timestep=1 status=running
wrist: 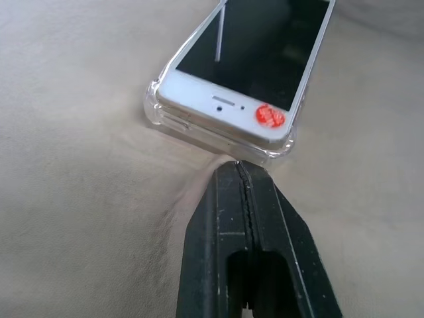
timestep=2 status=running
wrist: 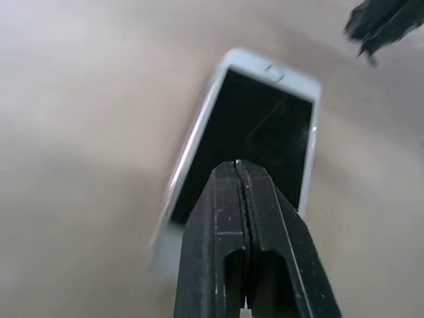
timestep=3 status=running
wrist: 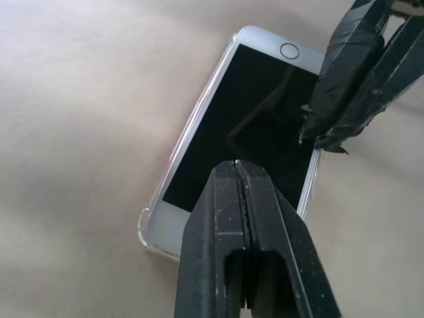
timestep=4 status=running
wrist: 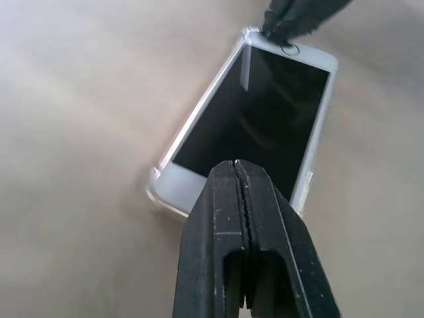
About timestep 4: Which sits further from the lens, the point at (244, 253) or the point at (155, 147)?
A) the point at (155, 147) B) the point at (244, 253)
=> A
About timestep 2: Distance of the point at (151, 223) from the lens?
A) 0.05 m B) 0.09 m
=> B
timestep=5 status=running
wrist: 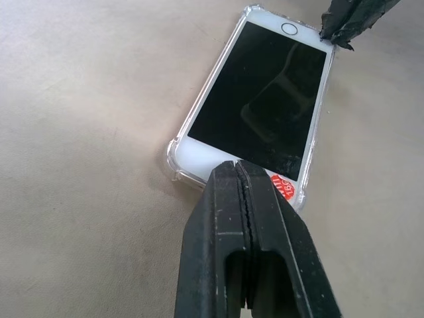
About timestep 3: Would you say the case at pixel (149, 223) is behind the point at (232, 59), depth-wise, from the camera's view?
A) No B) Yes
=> A
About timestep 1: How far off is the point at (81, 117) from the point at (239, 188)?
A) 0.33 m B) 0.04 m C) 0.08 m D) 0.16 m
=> C
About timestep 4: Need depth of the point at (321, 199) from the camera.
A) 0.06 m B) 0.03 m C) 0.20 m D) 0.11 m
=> D
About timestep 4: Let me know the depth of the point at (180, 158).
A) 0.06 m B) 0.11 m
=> B
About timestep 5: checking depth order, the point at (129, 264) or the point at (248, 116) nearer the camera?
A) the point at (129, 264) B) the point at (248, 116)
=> A
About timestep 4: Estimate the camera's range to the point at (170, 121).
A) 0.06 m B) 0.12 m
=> B
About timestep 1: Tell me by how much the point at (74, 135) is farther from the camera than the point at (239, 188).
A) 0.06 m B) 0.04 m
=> B
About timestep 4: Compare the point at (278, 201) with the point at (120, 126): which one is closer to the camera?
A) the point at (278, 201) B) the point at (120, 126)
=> A
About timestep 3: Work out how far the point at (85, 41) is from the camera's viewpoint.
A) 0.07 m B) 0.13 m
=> B
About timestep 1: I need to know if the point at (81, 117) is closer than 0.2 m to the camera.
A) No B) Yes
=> B
